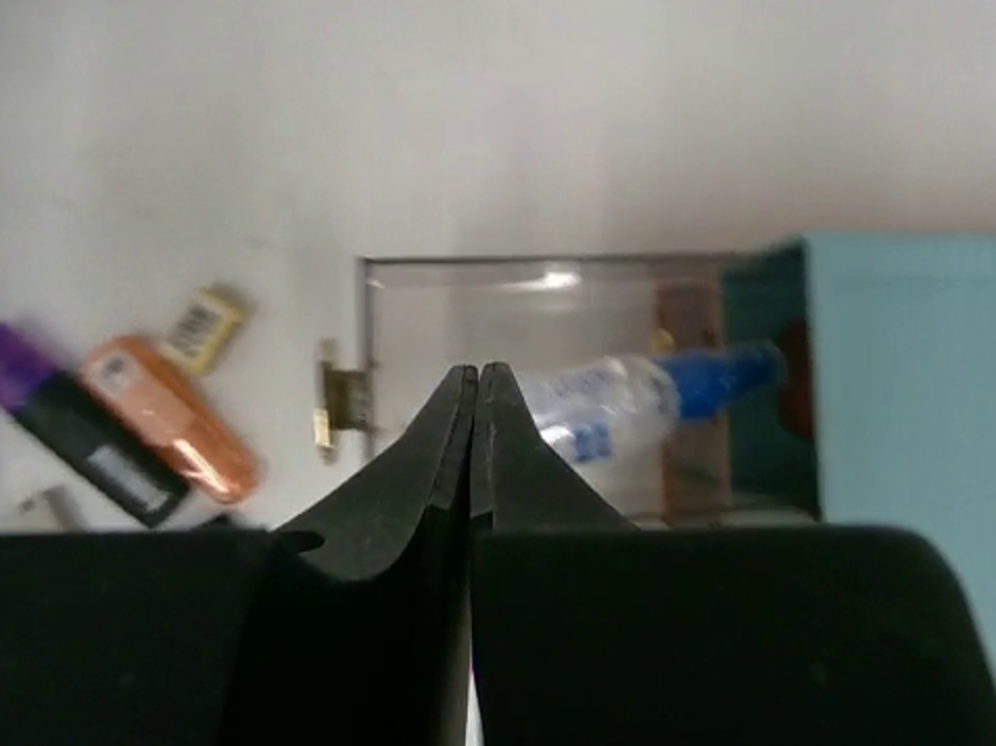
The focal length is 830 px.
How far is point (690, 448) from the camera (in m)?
0.337
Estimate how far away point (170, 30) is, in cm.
36.7
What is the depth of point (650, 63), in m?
0.402
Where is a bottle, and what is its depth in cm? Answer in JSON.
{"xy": [21, 381], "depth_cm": 32.4}
